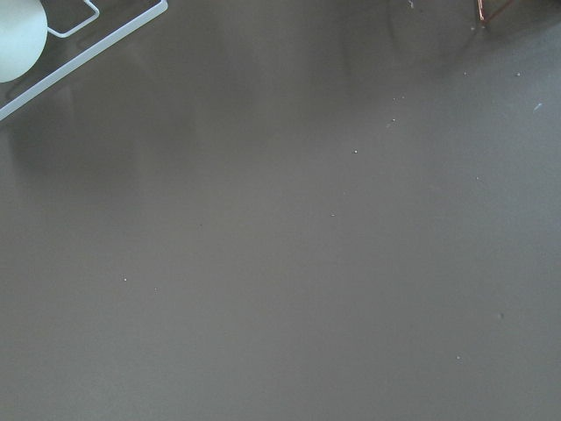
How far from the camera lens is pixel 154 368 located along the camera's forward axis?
0.40m

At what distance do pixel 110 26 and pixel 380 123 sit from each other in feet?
0.87

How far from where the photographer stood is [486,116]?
1.231ft

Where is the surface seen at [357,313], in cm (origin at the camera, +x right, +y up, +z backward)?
(7.3, -9.6, -39.0)

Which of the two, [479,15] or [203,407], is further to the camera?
[203,407]

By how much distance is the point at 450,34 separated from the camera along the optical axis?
37.1 centimetres

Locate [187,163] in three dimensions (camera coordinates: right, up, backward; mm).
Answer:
(-88, 46, -384)

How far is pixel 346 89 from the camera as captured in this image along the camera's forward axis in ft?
1.24

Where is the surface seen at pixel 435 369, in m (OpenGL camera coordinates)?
(0.148, -0.151, -0.391)

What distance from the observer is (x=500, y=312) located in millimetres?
385

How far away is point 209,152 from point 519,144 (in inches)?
11.30

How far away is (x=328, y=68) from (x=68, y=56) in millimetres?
240

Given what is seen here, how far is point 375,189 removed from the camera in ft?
1.25

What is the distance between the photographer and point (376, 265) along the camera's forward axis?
387 mm

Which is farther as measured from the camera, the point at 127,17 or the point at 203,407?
the point at 203,407

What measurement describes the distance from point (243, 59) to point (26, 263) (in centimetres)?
28.5

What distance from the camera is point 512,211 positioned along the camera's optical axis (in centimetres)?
37.9

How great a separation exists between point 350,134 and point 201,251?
0.585ft

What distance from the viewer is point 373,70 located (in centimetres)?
37.5

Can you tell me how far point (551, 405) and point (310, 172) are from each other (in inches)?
12.76
